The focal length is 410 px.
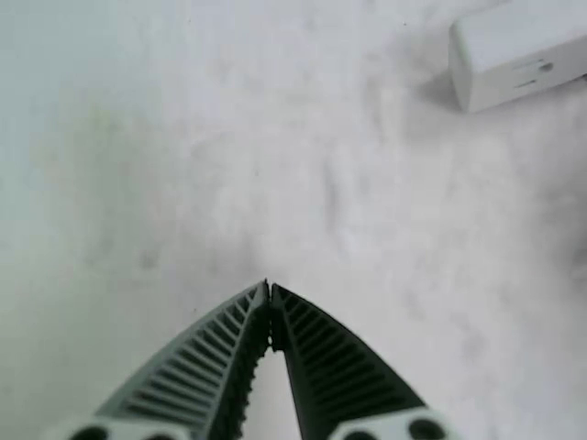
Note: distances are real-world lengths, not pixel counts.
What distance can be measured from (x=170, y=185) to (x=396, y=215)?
0.09 meters

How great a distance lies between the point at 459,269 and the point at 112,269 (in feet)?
0.44

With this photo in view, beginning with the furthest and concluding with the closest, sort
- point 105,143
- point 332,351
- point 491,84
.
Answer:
1. point 105,143
2. point 491,84
3. point 332,351

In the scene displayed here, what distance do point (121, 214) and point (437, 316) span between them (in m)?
0.13

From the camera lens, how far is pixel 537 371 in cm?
13.5

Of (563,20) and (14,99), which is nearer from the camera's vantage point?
(563,20)

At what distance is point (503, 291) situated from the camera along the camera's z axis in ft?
0.46

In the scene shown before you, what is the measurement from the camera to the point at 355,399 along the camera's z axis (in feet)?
0.27

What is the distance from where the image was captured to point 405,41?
0.15m

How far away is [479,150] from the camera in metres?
0.14

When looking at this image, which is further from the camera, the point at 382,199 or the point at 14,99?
the point at 14,99

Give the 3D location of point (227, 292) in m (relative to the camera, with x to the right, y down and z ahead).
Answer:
(-0.026, 0.028, 0.159)

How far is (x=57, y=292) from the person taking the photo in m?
0.17

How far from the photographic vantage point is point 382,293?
148mm

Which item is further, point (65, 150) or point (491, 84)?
point (65, 150)

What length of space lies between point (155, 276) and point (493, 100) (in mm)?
140

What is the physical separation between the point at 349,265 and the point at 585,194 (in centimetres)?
8.1

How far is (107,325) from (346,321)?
95 millimetres

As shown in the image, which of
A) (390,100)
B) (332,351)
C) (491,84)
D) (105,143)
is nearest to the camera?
(332,351)

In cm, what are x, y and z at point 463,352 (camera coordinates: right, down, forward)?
(5.7, 4.5, 14.0)

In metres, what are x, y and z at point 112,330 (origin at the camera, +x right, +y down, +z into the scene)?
(-0.072, 0.044, 0.166)

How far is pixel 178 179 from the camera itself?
0.549ft

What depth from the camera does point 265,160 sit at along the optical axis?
161 millimetres
